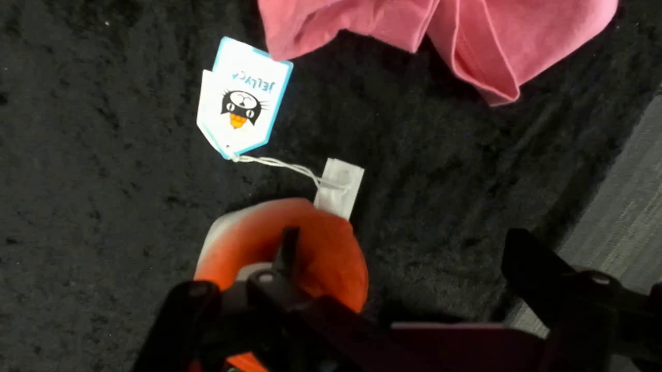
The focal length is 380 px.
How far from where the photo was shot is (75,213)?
19.8 cm

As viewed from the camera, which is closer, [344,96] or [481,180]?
[344,96]

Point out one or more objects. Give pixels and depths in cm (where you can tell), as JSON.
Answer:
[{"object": "paper tag", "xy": [243, 111], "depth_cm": 18.8}, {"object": "white label", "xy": [336, 199], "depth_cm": 21.2}, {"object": "string", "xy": [282, 164]}, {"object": "red plush ball", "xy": [331, 248]}]

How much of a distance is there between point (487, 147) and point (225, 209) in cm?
14.8

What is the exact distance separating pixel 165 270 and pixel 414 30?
0.602 feet

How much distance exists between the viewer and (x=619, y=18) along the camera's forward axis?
0.19 metres

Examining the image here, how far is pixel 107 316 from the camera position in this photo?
0.23 meters

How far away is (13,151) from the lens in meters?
0.18

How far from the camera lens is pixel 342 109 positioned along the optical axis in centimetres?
19.2

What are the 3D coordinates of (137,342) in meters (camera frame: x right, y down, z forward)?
(-0.123, 0.097, 0.239)

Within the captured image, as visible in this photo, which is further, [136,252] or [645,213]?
[645,213]

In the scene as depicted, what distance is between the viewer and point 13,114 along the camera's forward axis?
175 mm

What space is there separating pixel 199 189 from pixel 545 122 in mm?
190

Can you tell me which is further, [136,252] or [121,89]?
[136,252]

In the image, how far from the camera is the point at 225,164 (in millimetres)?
198

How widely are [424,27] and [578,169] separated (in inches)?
5.30

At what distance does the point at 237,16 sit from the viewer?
0.17 meters

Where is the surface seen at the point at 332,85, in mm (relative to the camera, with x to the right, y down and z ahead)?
(0, -51, 187)
